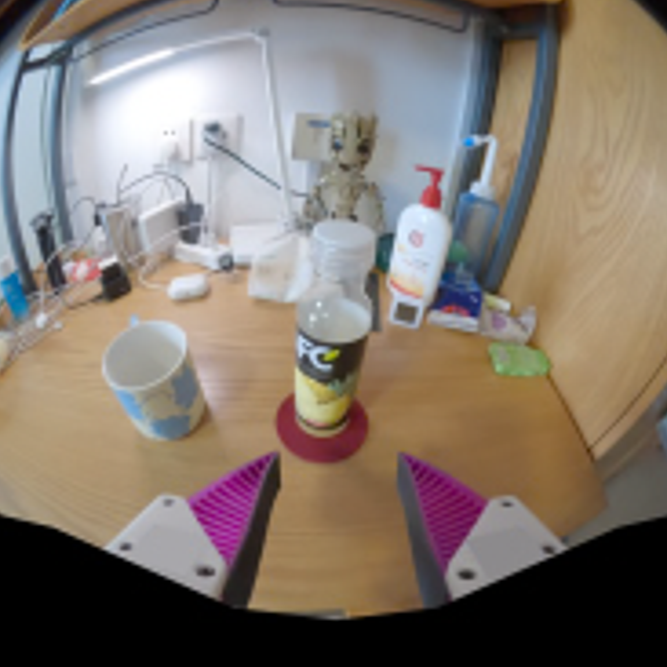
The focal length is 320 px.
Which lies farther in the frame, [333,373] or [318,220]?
[318,220]

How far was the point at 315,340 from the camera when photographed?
0.205 metres

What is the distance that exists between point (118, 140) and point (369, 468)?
68.4cm

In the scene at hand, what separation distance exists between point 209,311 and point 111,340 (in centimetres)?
14.6

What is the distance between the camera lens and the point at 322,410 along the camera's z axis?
250 millimetres

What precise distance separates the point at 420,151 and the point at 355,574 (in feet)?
2.086

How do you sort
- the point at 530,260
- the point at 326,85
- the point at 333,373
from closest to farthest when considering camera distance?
the point at 333,373
the point at 530,260
the point at 326,85

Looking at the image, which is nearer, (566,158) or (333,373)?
(333,373)

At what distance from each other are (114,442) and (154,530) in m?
0.238

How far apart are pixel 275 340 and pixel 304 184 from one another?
0.318m

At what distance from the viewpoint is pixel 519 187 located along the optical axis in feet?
1.179

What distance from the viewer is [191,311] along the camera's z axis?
40.0cm

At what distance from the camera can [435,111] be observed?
0.460m

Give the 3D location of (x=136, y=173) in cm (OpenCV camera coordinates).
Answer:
(-38.6, -31.1, 47.1)

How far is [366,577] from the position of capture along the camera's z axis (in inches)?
7.21

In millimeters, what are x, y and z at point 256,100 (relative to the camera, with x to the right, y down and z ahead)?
(-134, -401, 426)

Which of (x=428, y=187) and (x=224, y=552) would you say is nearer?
(x=224, y=552)

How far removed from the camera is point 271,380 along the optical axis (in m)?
0.325

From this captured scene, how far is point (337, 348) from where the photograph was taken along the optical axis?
0.205 metres

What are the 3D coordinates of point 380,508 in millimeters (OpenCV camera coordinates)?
(38, 143, 230)

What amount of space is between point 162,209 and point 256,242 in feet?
0.576

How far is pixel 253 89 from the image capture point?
411mm

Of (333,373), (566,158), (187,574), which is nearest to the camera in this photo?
(187,574)
